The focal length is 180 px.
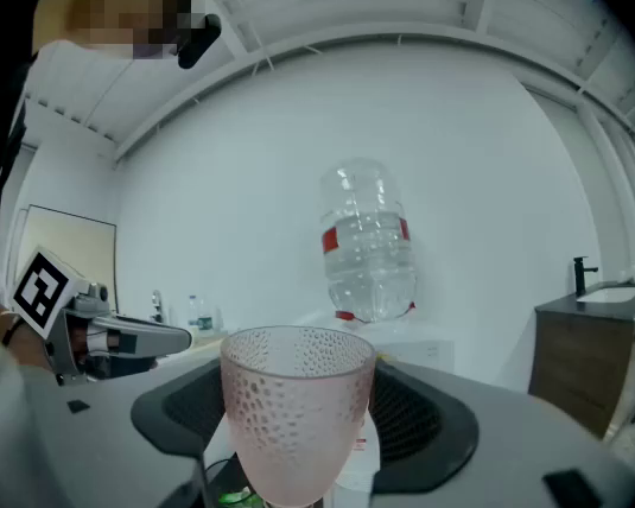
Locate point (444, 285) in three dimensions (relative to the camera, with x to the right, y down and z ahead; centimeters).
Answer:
(47.8, 10.9, 60.4)

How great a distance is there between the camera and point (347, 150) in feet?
2.570

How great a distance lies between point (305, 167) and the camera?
801 mm

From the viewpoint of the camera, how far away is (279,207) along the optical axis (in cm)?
78.6

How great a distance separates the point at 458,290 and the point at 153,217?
1.741m

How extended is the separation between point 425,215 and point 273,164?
72.1cm

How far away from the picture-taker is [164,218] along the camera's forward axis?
91.3cm

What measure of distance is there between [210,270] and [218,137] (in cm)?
86.7

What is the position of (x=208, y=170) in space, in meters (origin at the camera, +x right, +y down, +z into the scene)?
(-0.636, -0.516, 0.911)

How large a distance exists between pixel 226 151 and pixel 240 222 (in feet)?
1.662

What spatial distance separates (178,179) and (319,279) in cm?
113.2

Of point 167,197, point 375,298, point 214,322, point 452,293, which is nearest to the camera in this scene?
point 375,298

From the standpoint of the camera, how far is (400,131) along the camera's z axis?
762 millimetres

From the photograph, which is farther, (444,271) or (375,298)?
(444,271)

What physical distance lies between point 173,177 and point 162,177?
0.169 meters

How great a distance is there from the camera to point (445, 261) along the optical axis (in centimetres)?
61.9

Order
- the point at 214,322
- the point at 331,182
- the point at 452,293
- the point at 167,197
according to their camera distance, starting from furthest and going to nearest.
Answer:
the point at 167,197 → the point at 214,322 → the point at 452,293 → the point at 331,182

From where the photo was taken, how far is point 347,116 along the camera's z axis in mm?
820

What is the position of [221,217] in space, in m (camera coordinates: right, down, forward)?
(-0.484, -0.192, 0.829)

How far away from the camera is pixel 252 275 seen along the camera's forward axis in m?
0.750

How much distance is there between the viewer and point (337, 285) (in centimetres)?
44.0

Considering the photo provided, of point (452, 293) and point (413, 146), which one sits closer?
point (452, 293)

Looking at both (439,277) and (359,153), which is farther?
(359,153)
